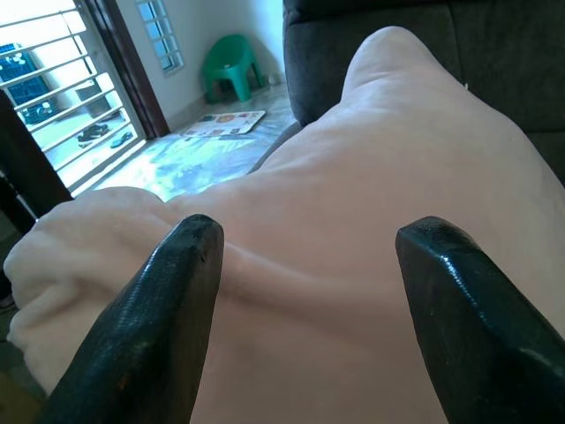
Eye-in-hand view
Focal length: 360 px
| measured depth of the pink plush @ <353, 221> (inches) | 6.2 |
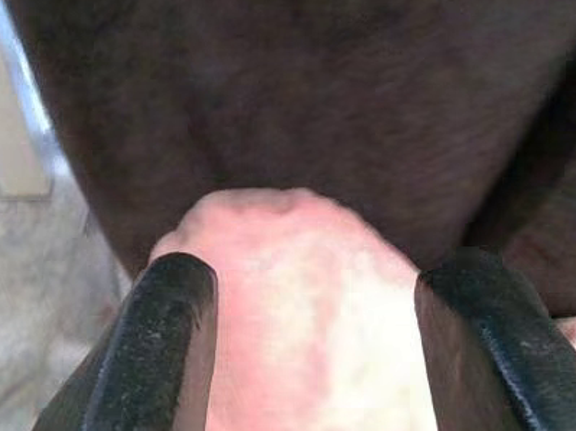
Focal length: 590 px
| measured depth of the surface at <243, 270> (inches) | 9.1 |
